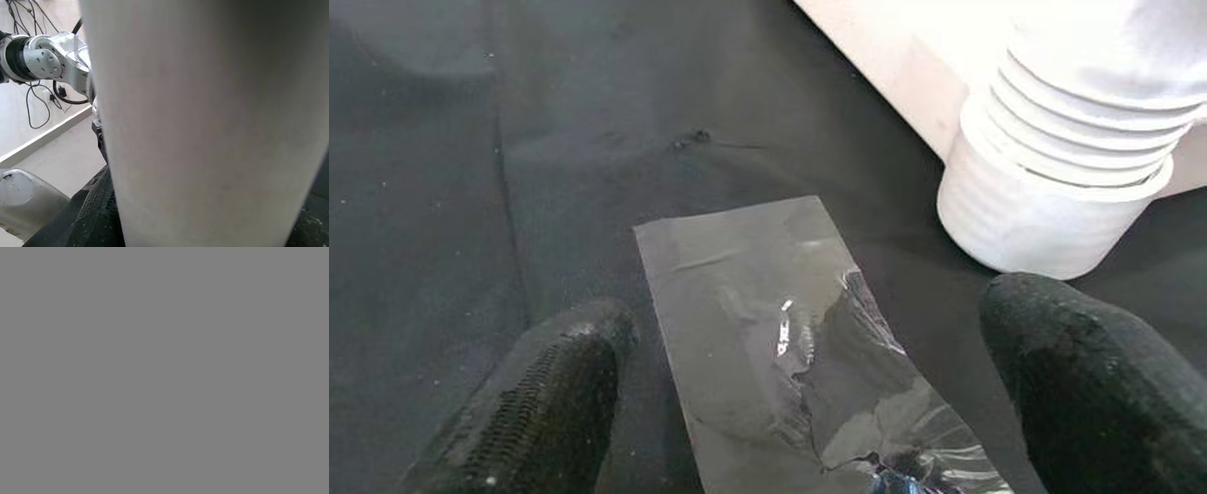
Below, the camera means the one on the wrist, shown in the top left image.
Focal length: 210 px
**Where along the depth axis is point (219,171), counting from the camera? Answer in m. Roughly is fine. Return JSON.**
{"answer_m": 0.05}

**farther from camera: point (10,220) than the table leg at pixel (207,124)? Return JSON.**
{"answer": true}

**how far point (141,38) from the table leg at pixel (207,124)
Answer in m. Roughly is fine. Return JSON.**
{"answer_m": 0.02}

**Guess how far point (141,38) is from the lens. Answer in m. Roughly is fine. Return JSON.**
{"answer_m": 0.04}

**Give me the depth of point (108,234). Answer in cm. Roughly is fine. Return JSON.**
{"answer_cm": 6}

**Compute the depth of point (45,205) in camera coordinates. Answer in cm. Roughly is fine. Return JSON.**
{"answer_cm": 41}

